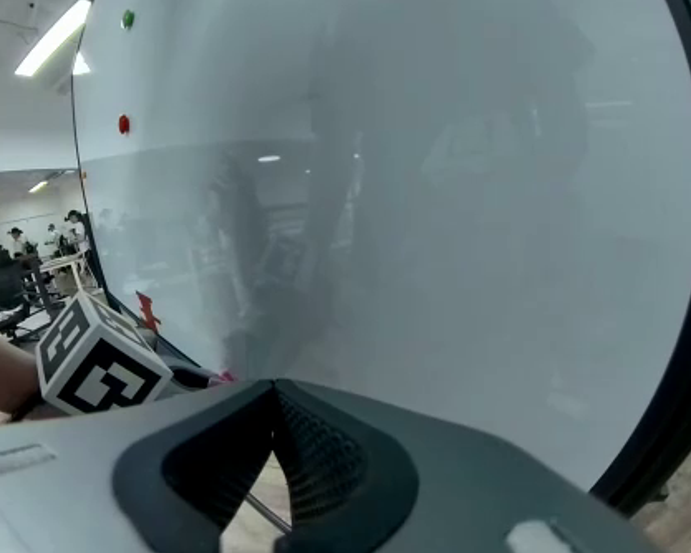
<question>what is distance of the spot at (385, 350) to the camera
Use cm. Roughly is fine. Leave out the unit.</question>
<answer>16</answer>
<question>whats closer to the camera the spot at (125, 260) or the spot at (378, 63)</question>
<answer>spot at (378, 63)</answer>
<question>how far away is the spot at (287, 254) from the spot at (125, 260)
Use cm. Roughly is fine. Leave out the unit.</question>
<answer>52</answer>
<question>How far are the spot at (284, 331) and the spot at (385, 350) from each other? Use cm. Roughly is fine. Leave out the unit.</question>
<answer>9</answer>
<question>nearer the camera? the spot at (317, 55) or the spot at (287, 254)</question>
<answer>spot at (317, 55)</answer>
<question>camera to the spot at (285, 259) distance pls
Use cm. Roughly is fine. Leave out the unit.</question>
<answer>18</answer>
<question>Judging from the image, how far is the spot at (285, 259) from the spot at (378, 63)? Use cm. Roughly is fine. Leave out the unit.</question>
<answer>13</answer>
